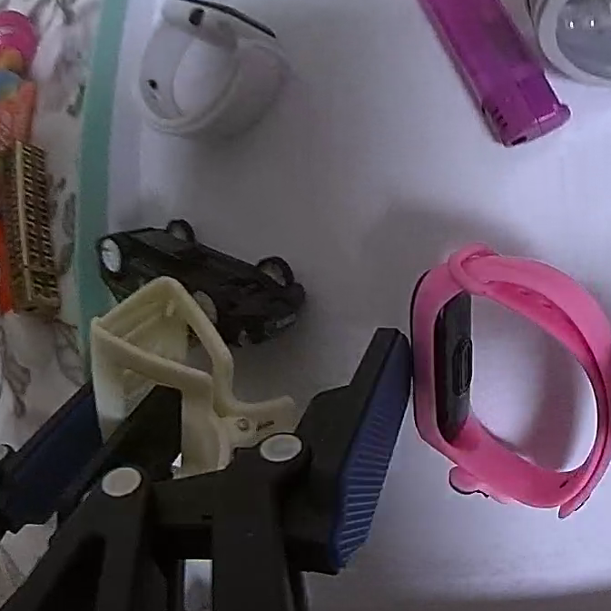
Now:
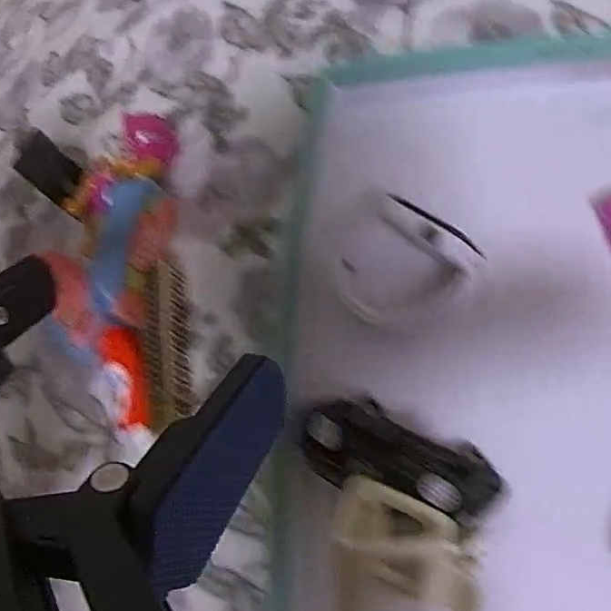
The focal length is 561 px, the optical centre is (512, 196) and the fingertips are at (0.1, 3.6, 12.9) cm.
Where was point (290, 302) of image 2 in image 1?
[103, 137]
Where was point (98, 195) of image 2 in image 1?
out of view
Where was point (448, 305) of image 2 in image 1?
[247, 100]
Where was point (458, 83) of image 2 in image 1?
out of view
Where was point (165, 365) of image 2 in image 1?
[23, 240]
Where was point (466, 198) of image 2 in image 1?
out of view
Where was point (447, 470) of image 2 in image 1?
[238, 286]
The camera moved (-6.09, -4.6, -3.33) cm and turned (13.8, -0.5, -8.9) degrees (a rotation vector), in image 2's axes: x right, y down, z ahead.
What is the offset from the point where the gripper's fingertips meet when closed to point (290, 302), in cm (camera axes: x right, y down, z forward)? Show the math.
Same point in image 1: (103, 137)
Lens distortion: too large to triangulate
Depth by eye ~ 21.5 cm
Right of the camera ~ -9.1 cm
Down from the camera ~ 4.4 cm
From the fingertips = (right, down, depth) - fingertips = (-9.1, 4.4, 21.5) - (0.1, 3.6, 12.9) = (-9.2, 0.8, 8.6) cm
Is that point where the fingertips would close? no
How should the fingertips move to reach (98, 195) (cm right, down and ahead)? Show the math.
Same point in image 1: out of view, so can't triangulate
Depth by eye ~ 23.6 cm
Right of the camera ~ -21.8 cm
Down from the camera ~ -0.1 cm
From the fingertips = (right, down, depth) - fingertips = (-21.8, -0.1, 23.6) - (0.1, 3.6, 12.9) = (-21.9, -3.7, 10.7) cm
Is that point where the fingertips would close? no
